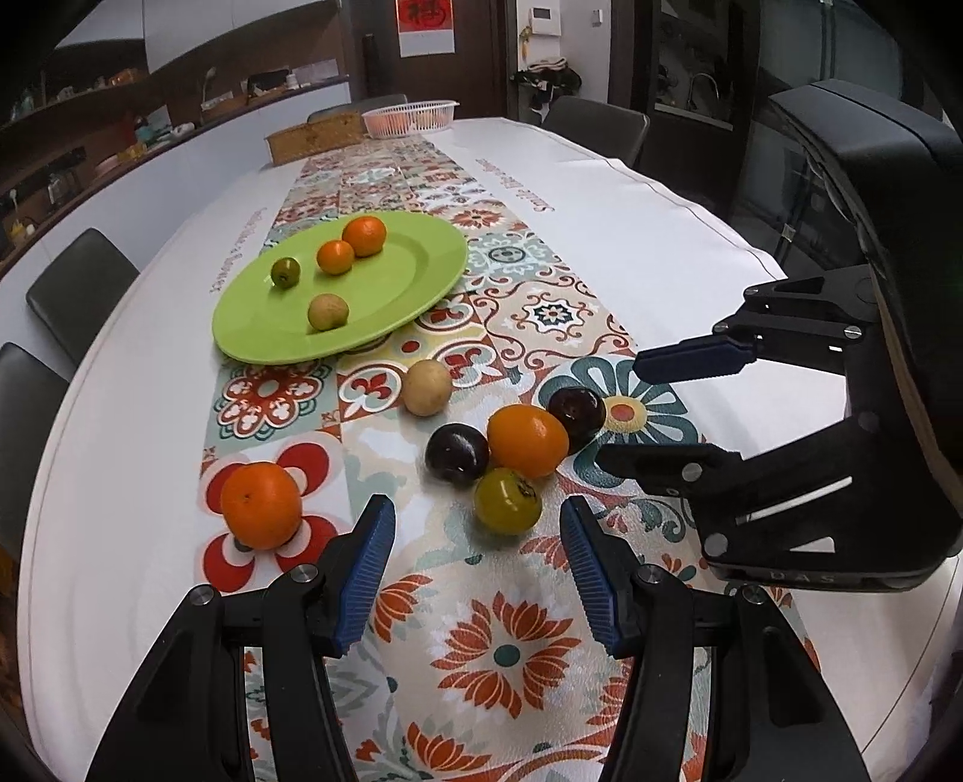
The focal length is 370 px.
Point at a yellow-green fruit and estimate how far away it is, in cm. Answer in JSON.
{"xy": [507, 501], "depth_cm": 14.1}
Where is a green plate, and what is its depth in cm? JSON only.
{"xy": [416, 271], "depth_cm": 27.9}
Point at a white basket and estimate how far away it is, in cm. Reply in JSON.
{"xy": [410, 118], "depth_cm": 69.6}
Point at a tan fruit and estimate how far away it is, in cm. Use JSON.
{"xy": [426, 388], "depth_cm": 18.2}
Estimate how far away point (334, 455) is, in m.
0.185
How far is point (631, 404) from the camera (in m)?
0.198
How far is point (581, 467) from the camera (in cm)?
17.6
